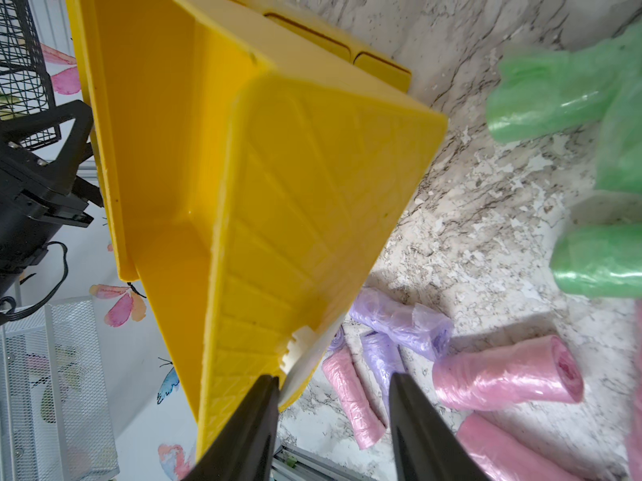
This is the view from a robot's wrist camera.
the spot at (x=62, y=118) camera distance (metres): 0.23
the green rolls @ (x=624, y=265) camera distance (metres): 0.13
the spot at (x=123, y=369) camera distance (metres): 0.58
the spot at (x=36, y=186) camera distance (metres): 0.23
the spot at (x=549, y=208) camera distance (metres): 0.18
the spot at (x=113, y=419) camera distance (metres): 0.55
